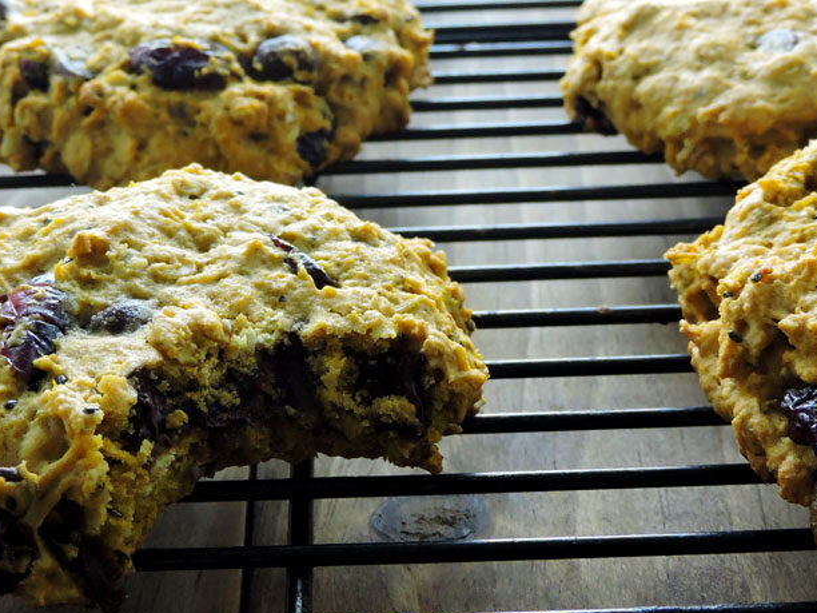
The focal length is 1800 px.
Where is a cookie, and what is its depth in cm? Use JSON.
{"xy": [191, 63], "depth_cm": 26.8}
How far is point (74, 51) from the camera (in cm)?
27.7
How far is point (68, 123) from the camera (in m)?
0.270
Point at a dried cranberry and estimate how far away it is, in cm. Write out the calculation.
Location: (32, 323)
Opposite edges: (19, 378), (46, 278)
Size in pixels = √((46 − 19)² + (378 − 278)²) = 104 px
Actual size ≈ 1.2 cm
Distance from the camera = focal length × actual size / size in pixels = 1800 × 1.2 / 104 = 20.8 cm
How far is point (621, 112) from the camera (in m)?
0.273
